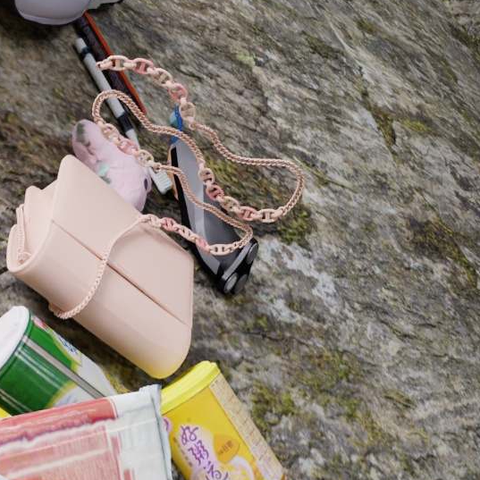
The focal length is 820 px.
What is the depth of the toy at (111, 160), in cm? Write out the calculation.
Endpoints: (73, 129), (147, 194)
True size ≈ 8.9 cm
Size in the image = sqrt((147 - 73)^2 + (194 - 129)^2) = 98 px
Depth = focal length * true size / size in the image = 820 * 8.9 / 98 = 74.5 cm
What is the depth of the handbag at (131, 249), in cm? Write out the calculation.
Endpoints: (195, 107), (50, 310)
True size ≈ 18.3 cm
Size in the image = sqrt((195 - 50)^2 + (310 - 107)^2) = 249 px
Depth = focal length * true size / size in the image = 820 * 18.3 / 249 = 60.3 cm
